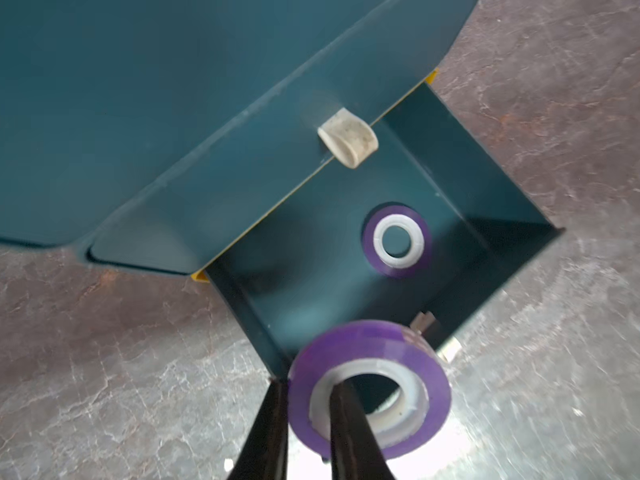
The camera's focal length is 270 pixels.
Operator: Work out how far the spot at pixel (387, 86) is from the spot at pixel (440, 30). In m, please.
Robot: roughly 0.031 m
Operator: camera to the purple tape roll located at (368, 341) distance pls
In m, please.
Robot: roughly 0.080 m
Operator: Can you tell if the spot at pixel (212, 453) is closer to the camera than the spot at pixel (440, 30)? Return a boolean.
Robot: false
